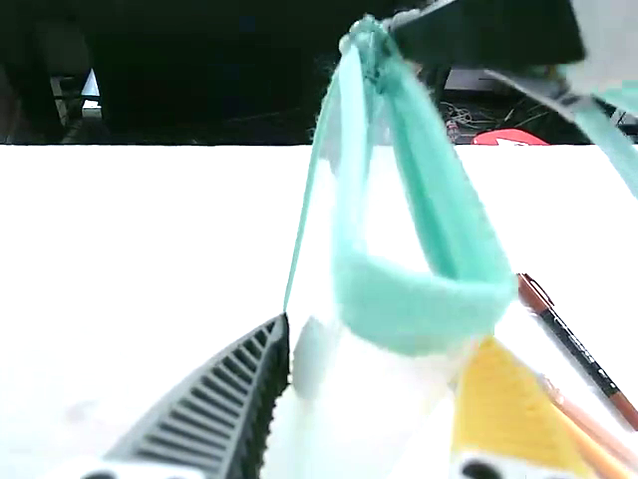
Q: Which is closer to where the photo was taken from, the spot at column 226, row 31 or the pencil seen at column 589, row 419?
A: pencil seen at column 589, row 419
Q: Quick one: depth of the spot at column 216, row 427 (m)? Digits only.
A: 0.090
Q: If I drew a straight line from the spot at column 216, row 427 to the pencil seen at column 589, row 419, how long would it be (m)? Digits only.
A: 0.288
